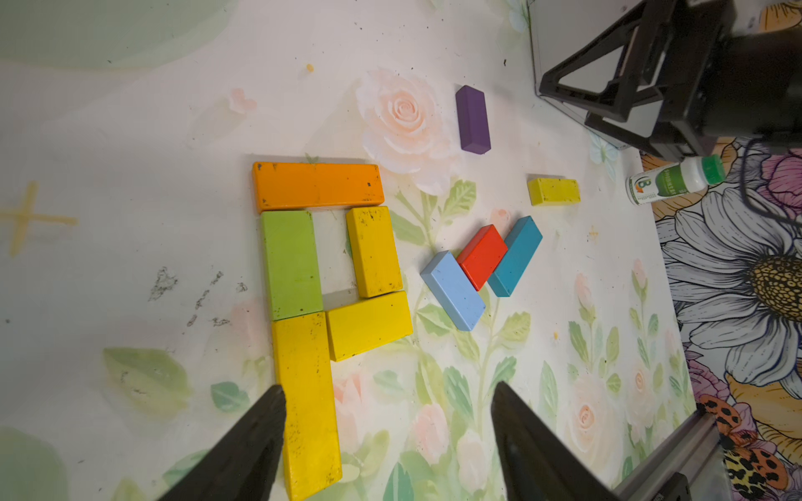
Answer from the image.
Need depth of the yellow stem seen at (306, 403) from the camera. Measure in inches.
I'd estimate 6.3 in.
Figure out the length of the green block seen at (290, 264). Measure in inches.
It's about 2.4 in long.
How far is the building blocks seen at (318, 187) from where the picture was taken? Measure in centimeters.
It's 18.7 cm away.
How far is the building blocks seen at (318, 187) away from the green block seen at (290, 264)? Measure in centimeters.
5.1 cm
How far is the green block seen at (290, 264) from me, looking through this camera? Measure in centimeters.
About 16.9 cm.
